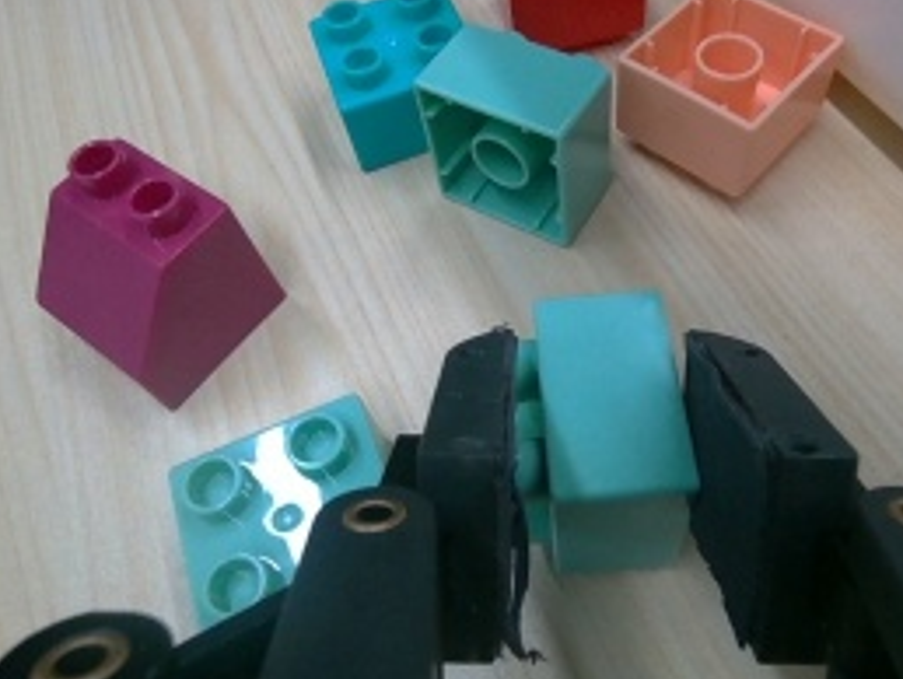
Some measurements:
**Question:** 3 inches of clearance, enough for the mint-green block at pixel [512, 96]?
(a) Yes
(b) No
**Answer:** a

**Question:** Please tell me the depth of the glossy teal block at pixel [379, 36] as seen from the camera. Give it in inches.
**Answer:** 6 inches

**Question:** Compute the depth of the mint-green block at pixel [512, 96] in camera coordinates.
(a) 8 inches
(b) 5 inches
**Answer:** b

